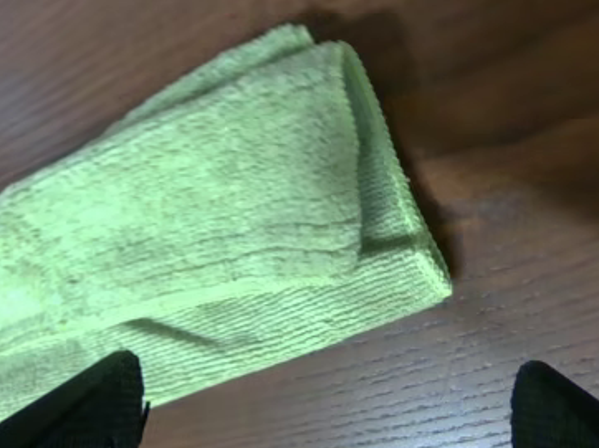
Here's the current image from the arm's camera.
How big is the sideways gap from the hand to the green cloth at column 215, row 245, and which way? In millimeters, please.
Answer: It comes to 37 mm left.
Tell me the along-axis distance from the gripper's tips to the green cloth at column 215, row 245. In millimeters, please.
Answer: About 83 mm, forward only.
